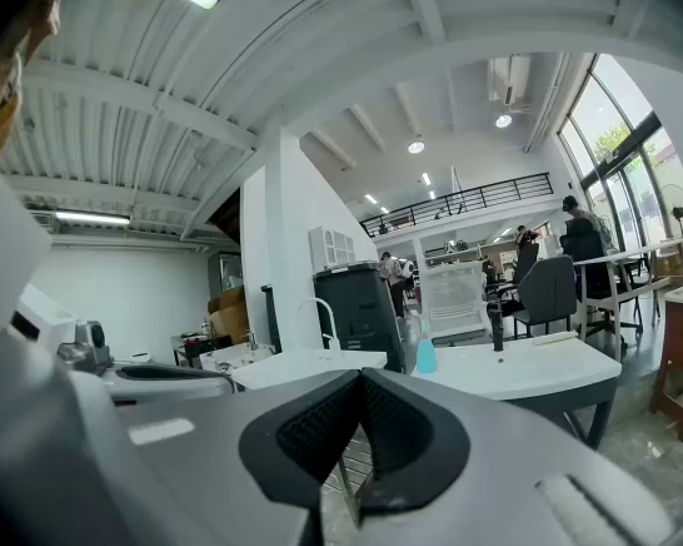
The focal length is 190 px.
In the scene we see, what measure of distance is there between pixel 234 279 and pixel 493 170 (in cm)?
711.1

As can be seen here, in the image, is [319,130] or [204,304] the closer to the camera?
[204,304]

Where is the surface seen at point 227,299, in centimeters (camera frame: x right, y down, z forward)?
(-128.3, 29.4, 194.5)

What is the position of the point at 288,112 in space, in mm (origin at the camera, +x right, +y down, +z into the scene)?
(-513, -1472, 1413)

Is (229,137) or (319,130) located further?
(319,130)

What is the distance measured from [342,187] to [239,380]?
23.498ft

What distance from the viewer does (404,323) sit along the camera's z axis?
11.771ft

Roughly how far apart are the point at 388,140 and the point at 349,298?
20.842ft

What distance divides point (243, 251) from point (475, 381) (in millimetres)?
2267

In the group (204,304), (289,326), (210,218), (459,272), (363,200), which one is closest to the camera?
(459,272)

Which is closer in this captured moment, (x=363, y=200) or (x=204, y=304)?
(x=204, y=304)

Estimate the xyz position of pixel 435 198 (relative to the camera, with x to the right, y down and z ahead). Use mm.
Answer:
(2981, -2407, 5359)

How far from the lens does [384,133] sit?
16.919 feet

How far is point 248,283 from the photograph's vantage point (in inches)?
77.30

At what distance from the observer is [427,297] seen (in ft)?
3.919

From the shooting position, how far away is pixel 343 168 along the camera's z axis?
6744mm

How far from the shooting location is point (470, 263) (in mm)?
1048

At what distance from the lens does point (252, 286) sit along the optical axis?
1992 mm

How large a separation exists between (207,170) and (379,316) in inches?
106.98

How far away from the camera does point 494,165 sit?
4186mm

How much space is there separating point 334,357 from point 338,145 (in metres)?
6.742

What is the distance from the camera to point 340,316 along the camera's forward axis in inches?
55.15

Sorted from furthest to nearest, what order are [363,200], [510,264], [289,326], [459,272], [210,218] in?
[363,200] > [510,264] > [210,218] > [289,326] > [459,272]
